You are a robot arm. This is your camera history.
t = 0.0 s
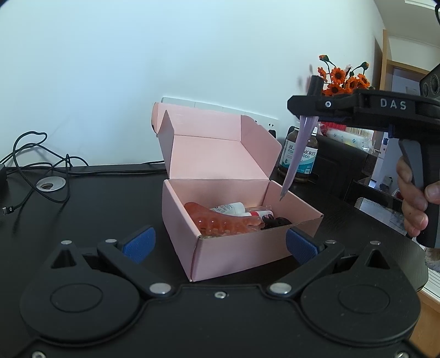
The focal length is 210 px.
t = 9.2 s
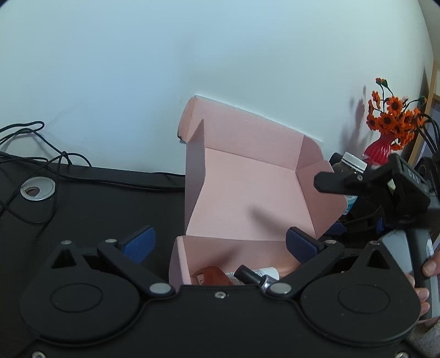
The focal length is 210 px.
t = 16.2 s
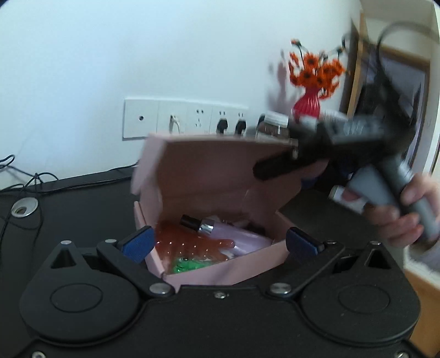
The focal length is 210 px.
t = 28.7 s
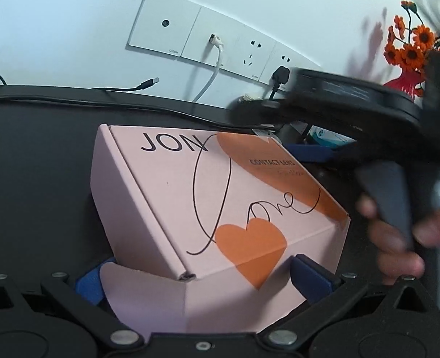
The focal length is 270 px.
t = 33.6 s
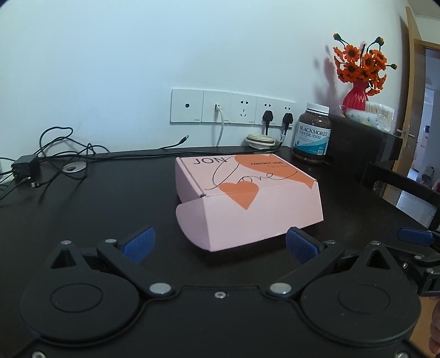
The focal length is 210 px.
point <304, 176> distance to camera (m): 0.275
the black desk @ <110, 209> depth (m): 0.253
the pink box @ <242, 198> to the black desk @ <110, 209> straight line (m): 0.180
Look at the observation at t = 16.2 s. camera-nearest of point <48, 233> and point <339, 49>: point <48, 233>
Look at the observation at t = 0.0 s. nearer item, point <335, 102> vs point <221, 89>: point <335, 102>
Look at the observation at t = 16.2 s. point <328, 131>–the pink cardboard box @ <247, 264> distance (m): 0.155
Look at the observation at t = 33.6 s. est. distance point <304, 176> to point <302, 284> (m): 0.237
